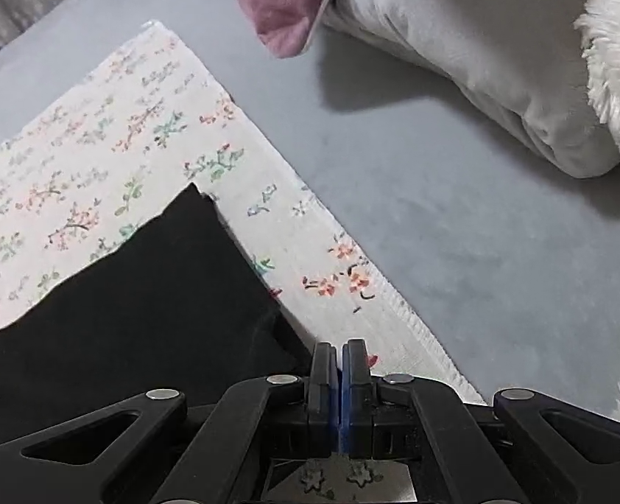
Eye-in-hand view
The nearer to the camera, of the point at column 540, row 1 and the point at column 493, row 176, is the point at column 540, row 1.
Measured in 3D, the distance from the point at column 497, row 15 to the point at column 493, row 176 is 8.1 cm.
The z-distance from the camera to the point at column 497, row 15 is 17.1 cm.
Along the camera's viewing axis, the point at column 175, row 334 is 25.1 cm out.
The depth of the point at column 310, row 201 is 27.3 cm.
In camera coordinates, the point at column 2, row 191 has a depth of 49.7 cm.
